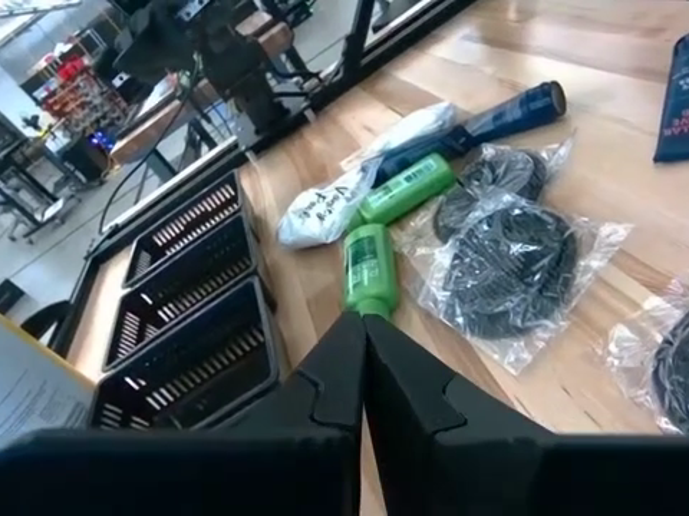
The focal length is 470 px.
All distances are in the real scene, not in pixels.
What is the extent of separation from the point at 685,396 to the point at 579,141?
0.689ft

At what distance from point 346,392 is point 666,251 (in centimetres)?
24.4

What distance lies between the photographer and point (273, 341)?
28.3 cm

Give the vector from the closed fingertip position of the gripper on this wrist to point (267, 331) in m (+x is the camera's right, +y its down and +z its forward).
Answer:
(-0.053, 0.027, 0.181)

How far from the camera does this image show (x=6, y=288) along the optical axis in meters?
3.918

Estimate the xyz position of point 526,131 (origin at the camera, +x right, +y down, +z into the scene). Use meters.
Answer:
(0.148, -0.104, 0.388)

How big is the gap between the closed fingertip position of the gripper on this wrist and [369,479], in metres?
0.163

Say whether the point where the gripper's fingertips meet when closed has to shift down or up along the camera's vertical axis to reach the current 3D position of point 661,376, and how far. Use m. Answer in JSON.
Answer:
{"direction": "down", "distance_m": 0.030}

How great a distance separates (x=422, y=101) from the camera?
53.7 centimetres

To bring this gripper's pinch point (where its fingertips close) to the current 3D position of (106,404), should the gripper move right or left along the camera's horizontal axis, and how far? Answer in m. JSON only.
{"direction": "left", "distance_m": 0.185}

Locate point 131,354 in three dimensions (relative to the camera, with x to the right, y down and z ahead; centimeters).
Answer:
(-16.8, 7.6, 35.6)

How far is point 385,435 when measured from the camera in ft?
0.269

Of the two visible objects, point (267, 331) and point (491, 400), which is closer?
point (491, 400)

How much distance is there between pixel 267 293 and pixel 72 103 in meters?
5.386

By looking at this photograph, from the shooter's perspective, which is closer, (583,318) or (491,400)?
(491,400)

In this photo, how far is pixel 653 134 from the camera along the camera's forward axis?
0.309 metres

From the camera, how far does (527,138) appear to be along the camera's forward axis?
38.0 cm

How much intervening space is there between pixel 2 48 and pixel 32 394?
18.362 feet

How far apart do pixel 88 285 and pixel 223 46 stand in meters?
0.400

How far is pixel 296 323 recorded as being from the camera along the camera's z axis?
1.213 ft

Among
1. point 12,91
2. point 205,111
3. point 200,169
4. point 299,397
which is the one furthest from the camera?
point 12,91

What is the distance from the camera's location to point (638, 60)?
1.229 feet

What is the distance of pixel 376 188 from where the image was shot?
0.410 metres

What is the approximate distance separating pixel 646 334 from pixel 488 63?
1.262 ft

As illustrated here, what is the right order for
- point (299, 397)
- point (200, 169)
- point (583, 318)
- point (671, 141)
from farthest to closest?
point (200, 169)
point (671, 141)
point (583, 318)
point (299, 397)

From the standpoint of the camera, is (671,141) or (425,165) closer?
(671,141)

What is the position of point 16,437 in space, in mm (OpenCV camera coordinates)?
(-234, 128, 315)
